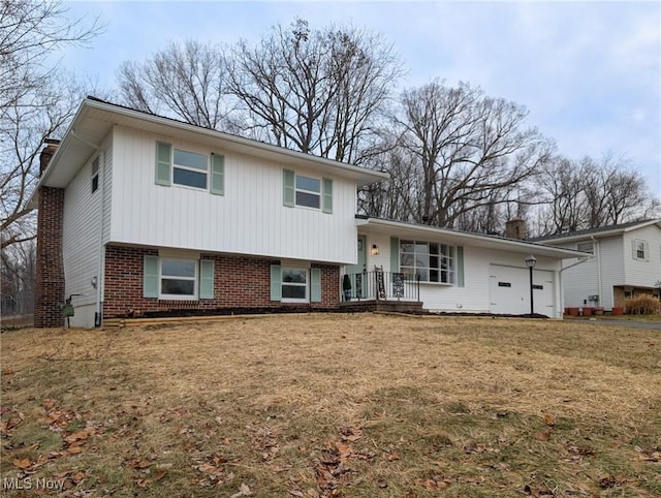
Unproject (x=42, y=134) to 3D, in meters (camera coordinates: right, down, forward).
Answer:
(-13.00, -5.16, 22.92)

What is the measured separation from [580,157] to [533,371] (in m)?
38.8

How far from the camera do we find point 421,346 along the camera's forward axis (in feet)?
25.6

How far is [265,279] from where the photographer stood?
14.0 metres

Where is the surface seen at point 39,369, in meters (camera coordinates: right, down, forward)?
(-4.03, 1.67, 7.03)

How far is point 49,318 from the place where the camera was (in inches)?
583

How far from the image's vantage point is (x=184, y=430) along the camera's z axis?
4.43 m

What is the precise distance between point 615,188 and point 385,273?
30351mm

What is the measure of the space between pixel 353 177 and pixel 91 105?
301 inches

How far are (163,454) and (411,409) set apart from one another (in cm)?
220

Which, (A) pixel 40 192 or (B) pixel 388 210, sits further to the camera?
(B) pixel 388 210

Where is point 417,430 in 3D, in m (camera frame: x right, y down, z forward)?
(0.74, 1.53, 4.28)

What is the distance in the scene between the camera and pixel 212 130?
40.1ft

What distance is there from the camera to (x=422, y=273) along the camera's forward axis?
56.9 feet

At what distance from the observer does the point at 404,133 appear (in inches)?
1209

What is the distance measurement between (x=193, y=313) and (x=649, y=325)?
42.8 ft

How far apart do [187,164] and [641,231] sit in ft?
75.4

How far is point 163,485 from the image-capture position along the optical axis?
356 cm

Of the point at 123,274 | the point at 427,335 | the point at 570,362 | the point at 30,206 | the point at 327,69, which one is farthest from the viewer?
the point at 327,69

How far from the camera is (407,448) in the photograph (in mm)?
3955

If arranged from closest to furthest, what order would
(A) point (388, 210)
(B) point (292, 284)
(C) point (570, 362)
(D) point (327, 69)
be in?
(C) point (570, 362)
(B) point (292, 284)
(D) point (327, 69)
(A) point (388, 210)

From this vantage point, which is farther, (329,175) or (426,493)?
(329,175)

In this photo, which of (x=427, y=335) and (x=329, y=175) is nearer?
(x=427, y=335)
